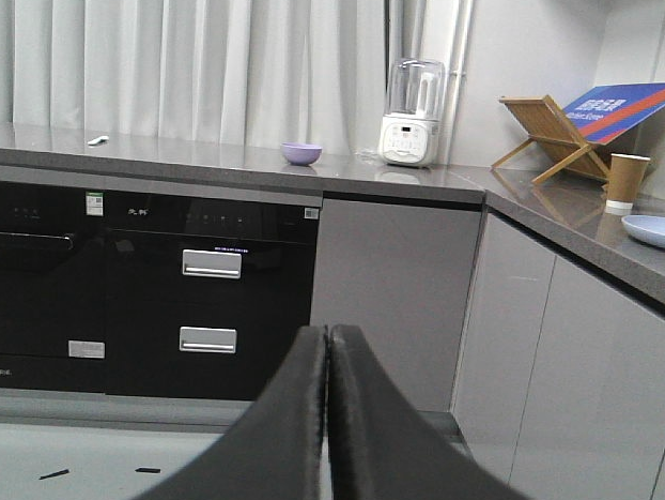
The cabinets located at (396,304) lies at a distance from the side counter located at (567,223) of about 2 ft.
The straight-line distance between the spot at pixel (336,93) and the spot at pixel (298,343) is 7 ft.
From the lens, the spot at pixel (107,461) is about 5 ft away.
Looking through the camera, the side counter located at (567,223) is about 4 ft away.
